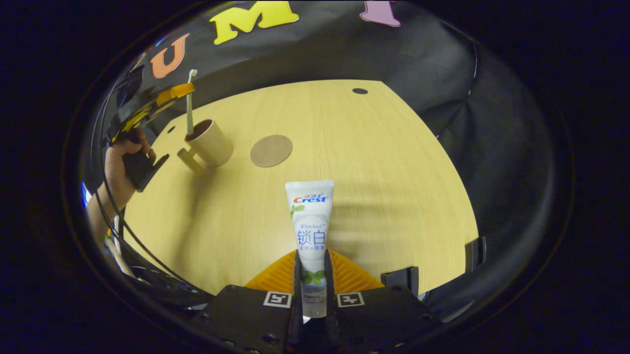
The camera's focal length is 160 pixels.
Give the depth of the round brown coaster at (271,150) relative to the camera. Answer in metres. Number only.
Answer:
0.316
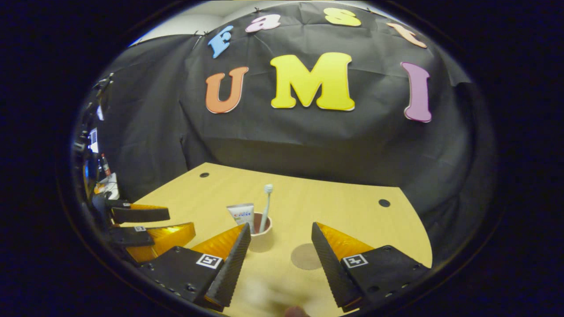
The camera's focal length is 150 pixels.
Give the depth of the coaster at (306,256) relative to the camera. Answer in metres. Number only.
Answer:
0.254
